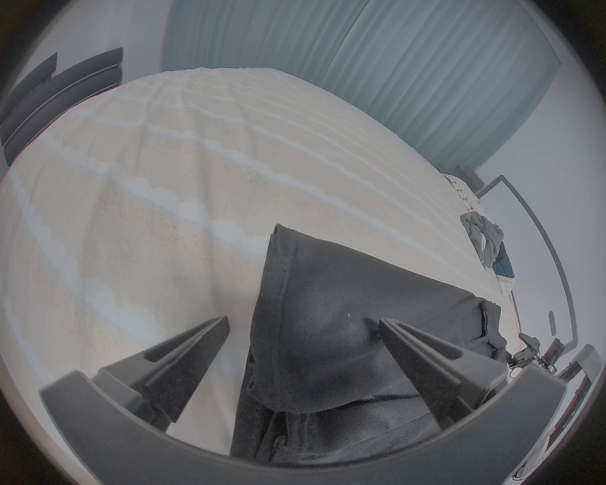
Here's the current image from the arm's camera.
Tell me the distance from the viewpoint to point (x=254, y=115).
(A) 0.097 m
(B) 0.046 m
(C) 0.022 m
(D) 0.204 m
(D)
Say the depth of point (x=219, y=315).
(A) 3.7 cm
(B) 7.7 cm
(B)
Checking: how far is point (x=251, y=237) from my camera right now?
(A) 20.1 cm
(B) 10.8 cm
(B)
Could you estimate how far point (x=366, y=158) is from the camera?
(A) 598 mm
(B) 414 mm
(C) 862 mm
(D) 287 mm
(D)
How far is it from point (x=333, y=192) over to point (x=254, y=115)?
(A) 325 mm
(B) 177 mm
(B)
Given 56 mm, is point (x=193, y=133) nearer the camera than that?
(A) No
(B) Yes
(A)
